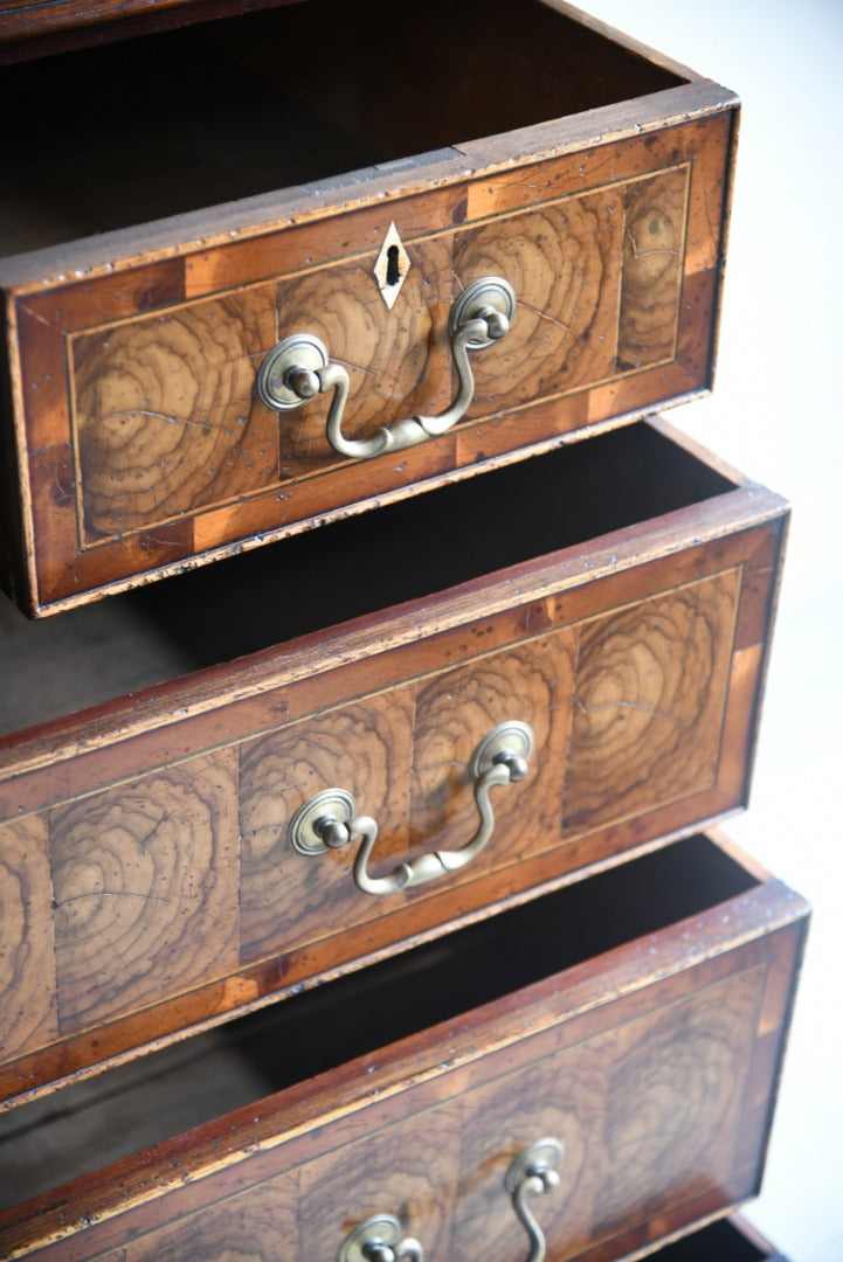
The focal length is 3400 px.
Between the two, the brass hardware @ column 324, row 375 and the diamond shaped escutcheon @ column 392, row 267, which is the larger?
=> the brass hardware
Need depth of the diamond shaped escutcheon @ column 392, row 267 from the camera.
=> 1.6 meters
